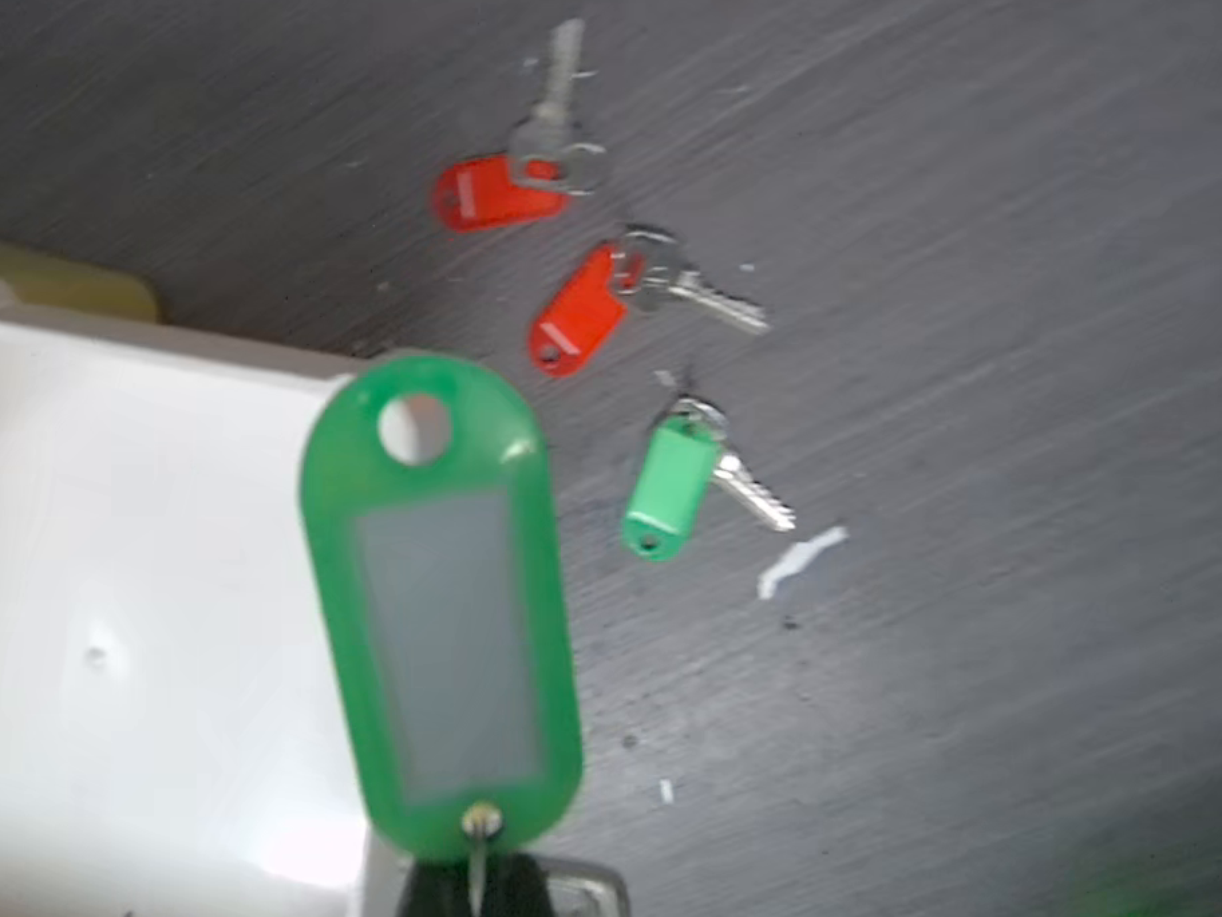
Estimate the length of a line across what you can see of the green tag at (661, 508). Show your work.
Physical span ≈ 4.9 cm
Opposite edges: (643, 558), (695, 417)
Span in pixels = √((695 − 643)² + (558 − 417)²) = 150 px
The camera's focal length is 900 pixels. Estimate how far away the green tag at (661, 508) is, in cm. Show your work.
Depth = focal length × physical span ÷ span in pixels = 900 × 4.9 ÷ 150 = 29.4 cm
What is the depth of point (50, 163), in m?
0.344
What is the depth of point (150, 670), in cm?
24.8
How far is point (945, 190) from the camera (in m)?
0.282
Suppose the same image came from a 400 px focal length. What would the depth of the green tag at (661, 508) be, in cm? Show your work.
Depth = focal length × physical span ÷ span in pixels = 400 × 4.9 ÷ 150 = 13.1 cm
